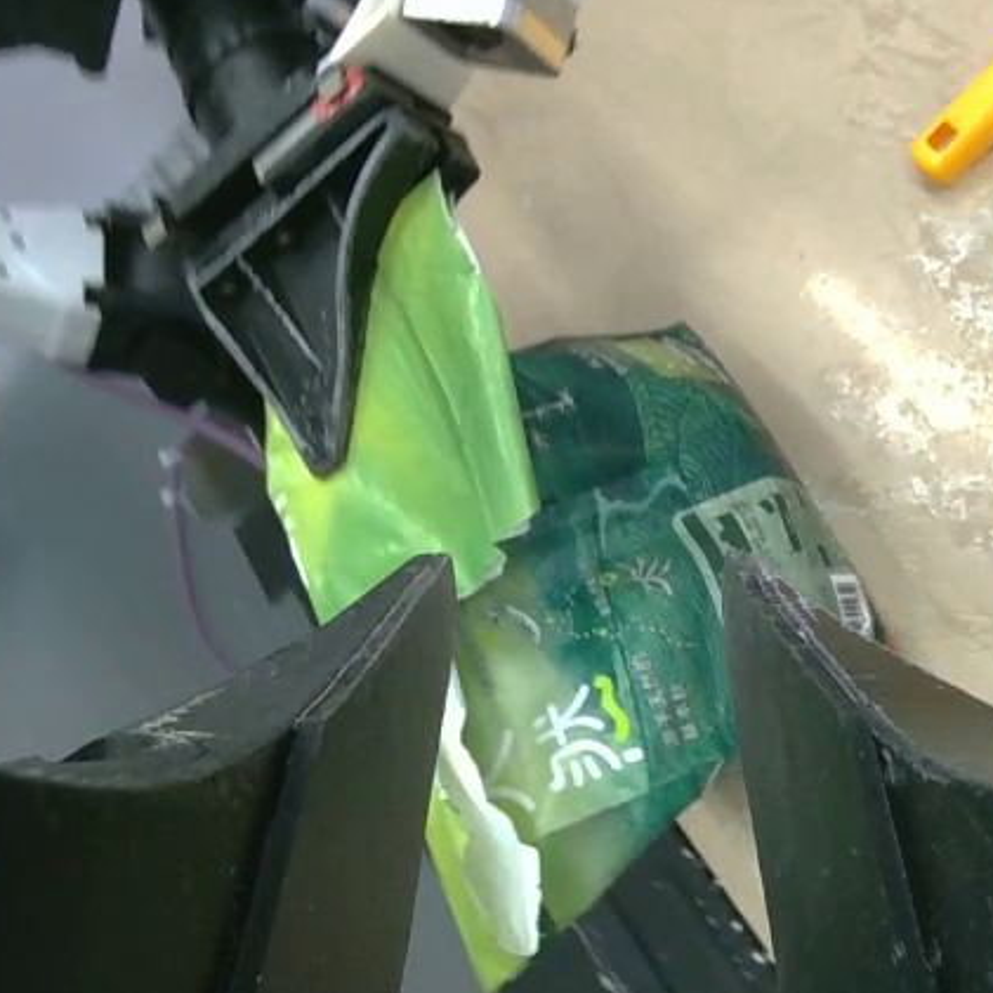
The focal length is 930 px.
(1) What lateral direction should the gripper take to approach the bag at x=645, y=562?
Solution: Right
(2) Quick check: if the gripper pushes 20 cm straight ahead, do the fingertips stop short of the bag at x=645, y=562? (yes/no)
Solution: No
